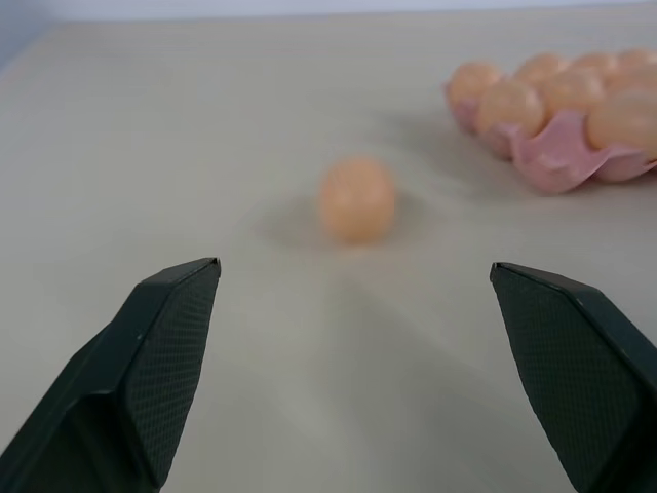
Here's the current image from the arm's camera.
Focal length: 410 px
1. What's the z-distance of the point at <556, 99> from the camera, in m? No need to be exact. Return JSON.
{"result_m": 0.23}
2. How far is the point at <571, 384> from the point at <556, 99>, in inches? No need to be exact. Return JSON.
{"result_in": 9}
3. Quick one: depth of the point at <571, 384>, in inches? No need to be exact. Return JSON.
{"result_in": 3}
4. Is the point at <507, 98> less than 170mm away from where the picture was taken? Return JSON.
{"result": false}
